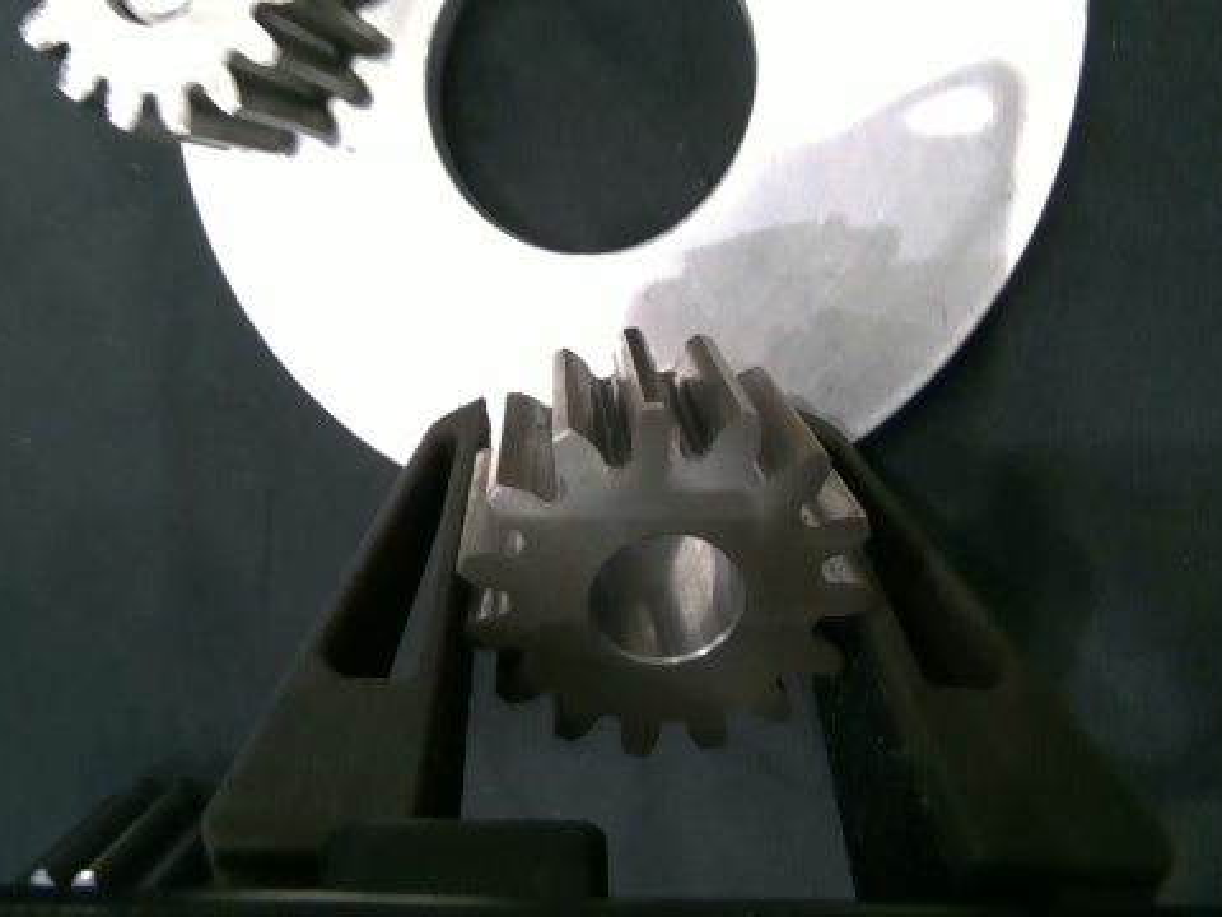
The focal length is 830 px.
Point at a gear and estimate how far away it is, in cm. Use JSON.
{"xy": [665, 520], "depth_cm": 8.2}
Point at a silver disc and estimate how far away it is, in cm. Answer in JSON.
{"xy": [841, 258], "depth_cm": 12.7}
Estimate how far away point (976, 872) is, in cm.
6.3
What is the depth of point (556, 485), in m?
0.085
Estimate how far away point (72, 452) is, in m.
0.166
